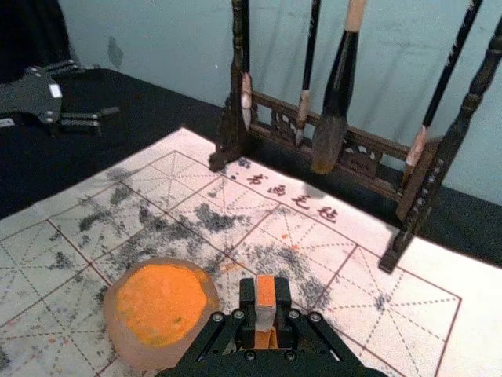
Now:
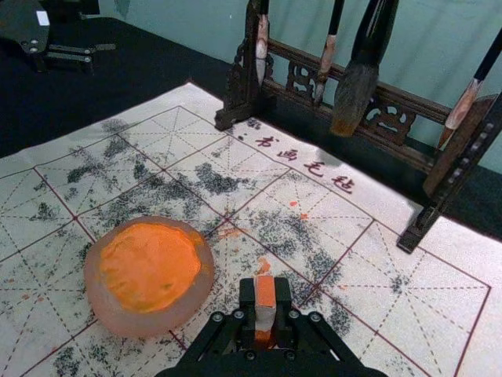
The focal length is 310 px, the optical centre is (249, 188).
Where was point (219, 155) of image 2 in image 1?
[215, 195]
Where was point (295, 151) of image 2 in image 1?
[283, 187]
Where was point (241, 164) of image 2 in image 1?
[236, 202]
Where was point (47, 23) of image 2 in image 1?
[60, 96]
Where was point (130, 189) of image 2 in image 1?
[137, 233]
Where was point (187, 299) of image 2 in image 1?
[197, 331]
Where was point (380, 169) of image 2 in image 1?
[359, 197]
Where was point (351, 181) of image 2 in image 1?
[334, 211]
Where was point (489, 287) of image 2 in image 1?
[460, 299]
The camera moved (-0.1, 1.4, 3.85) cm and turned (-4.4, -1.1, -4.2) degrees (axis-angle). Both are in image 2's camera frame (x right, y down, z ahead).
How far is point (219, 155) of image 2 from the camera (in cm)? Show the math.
Match in image 1: (215, 195)
Lens distortion: small
Without the rotation = (215, 195) rotated by (4.4, 1.1, 4.2) degrees = (221, 169)
Parallax in y = 169 − 155 = 14 px
Pixels from centre = 169 − 188 = -19 px
Depth = (focal length × move down − pixels from centre × move ahead) / parallax = (310 × 1.4 − (-19) × 3.85) / 14 = (434 − (-73.15)) / 14 = 507.15 / 14 = 36.2 cm
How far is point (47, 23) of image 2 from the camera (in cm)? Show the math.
Match in image 1: (60, 96)
Lens distortion: small
Without the rotation = (60, 96) rotated by (4.4, 1.1, 4.2) degrees = (71, 57)
Parallax in y = 57 − 23 = 34 px
Pixels from centre = 57 − 188 = -131 px
Depth = (focal length × move down − pixels from centre × move ahead) / parallax = (310 × 1.4 − (-131) × 3.85) / 34 = (434 − (-504.35)) / 34 = 938.35 / 34 = 27.6 cm
